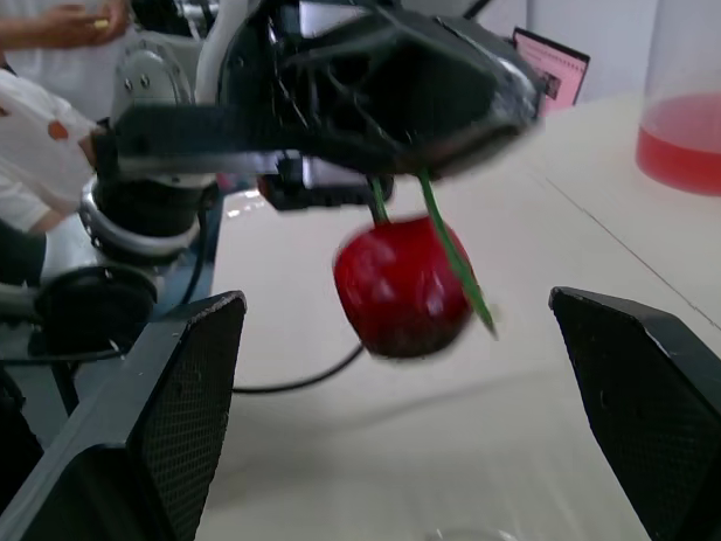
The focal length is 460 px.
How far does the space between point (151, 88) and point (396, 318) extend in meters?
0.178

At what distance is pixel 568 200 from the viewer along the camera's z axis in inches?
19.03

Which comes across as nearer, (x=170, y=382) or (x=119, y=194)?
(x=170, y=382)

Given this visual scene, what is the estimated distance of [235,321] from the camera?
9.6cm

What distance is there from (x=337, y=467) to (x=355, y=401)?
5.0cm

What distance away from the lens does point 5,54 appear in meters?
0.910

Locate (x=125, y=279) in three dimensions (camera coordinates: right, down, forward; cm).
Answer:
(-14.5, 0.6, 28.1)

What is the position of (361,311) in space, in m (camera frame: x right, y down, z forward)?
(0.000, 0.008, 0.094)

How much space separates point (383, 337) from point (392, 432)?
238 mm

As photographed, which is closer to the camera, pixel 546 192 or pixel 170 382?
pixel 170 382

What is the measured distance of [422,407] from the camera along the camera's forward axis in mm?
321

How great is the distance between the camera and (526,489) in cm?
26.5

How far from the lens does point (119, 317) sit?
0.936 ft

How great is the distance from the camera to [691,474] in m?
0.061

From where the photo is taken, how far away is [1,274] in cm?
27.3

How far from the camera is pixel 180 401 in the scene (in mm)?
66

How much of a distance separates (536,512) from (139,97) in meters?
0.298

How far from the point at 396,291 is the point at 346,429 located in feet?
0.833

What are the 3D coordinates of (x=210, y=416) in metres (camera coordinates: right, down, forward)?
(-0.025, 0.025, 0.078)

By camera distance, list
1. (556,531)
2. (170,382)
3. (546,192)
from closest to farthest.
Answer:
(170,382) < (556,531) < (546,192)

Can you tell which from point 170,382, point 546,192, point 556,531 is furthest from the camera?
point 546,192

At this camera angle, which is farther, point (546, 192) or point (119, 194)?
point (546, 192)

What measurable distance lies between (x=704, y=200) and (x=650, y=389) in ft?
1.573
